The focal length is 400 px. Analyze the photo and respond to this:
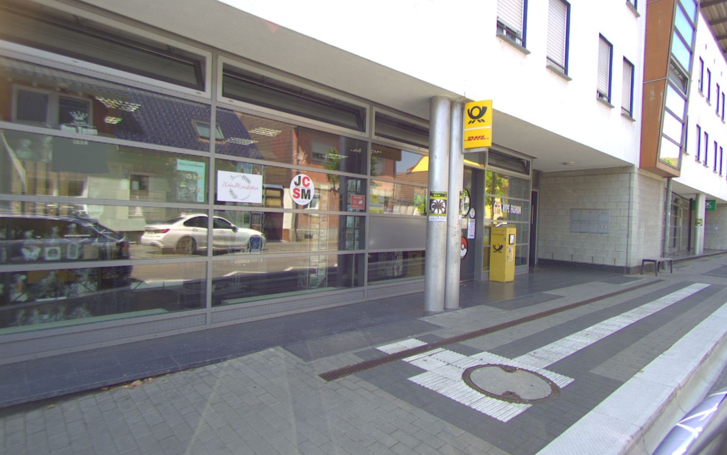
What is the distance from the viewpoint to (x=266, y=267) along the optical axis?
907cm

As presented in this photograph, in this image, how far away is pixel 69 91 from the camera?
143 inches

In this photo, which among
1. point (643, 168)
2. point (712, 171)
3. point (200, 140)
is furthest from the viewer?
point (712, 171)

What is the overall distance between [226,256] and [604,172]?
1153cm

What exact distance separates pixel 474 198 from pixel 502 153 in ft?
7.26

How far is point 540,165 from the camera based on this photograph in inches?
487

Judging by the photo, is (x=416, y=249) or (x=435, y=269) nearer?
(x=435, y=269)

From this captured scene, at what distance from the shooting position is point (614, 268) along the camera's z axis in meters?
11.6

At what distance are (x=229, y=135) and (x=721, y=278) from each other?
44.0ft

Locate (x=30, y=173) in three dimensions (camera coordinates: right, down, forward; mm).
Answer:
(-2947, -458, 3569)

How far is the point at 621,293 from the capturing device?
7917 millimetres

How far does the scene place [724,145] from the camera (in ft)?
68.6

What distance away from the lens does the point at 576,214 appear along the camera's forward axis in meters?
12.5

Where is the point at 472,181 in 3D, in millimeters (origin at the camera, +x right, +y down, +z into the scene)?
(2408, -974, 8787)

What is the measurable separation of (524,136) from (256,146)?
19.3 ft

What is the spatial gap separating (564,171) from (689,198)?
16.8m

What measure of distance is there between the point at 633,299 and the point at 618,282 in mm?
2177

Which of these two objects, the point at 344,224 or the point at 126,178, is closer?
the point at 126,178

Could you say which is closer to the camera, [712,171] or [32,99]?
[32,99]

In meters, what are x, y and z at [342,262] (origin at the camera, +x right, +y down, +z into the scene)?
(-0.38, 0.61, 7.15)

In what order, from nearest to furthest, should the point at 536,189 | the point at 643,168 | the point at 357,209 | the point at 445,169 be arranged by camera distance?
the point at 445,169 < the point at 357,209 < the point at 643,168 < the point at 536,189

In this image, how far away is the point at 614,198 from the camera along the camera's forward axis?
459 inches

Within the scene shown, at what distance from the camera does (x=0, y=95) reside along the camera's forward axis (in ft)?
18.8
